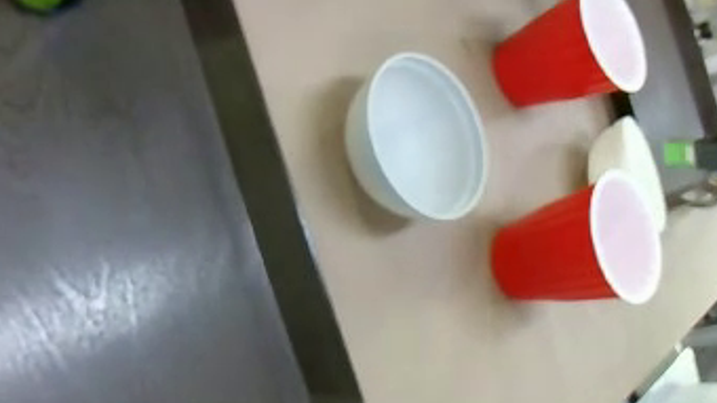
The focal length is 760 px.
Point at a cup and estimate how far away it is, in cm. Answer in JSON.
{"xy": [576, 51], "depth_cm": 57.1}
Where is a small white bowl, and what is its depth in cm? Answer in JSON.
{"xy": [416, 131], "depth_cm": 55.6}
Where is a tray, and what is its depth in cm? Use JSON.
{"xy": [45, 294], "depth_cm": 36.1}
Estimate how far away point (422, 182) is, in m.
0.55
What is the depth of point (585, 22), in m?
0.56
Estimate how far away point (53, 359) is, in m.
0.36
